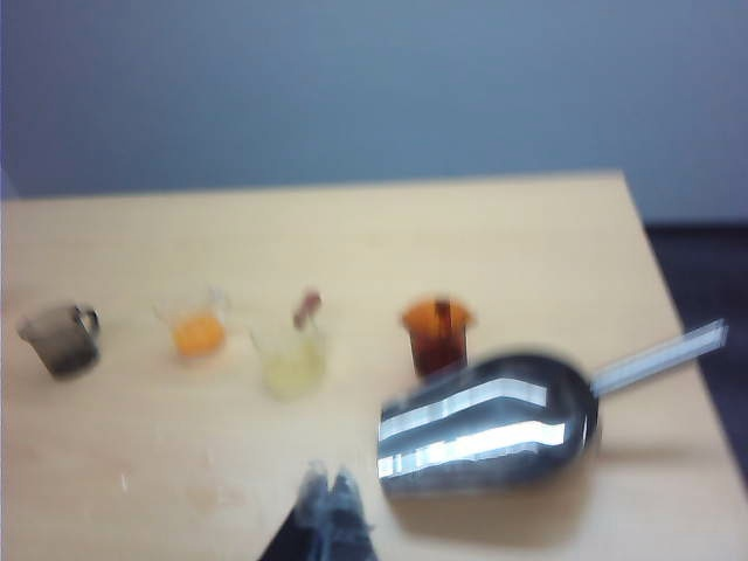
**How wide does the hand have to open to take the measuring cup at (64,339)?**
~0.078 m

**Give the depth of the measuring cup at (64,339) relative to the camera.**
~0.565 m

